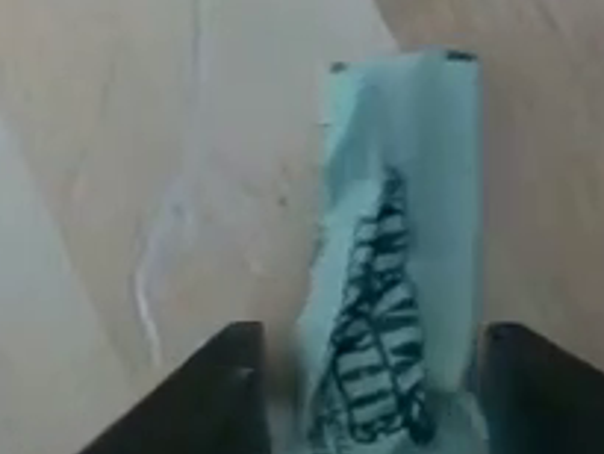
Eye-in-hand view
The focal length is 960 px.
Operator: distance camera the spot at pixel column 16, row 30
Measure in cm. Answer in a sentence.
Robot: The distance between the lens and the spot at pixel column 16, row 30 is 11.3 cm.
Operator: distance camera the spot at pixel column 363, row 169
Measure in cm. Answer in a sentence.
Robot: The distance between the lens and the spot at pixel column 363, row 169 is 10.2 cm.
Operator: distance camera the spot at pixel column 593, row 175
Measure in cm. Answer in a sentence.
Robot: The distance between the lens and the spot at pixel column 593, row 175 is 11.0 cm.
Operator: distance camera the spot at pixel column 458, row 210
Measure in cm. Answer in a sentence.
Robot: The distance between the lens and the spot at pixel column 458, row 210 is 10.4 cm.
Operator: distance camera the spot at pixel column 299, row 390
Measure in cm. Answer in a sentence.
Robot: The distance between the lens and the spot at pixel column 299, row 390 is 10.3 cm.
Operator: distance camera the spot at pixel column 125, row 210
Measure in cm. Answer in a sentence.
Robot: The distance between the lens and the spot at pixel column 125, row 210 is 11.1 cm.
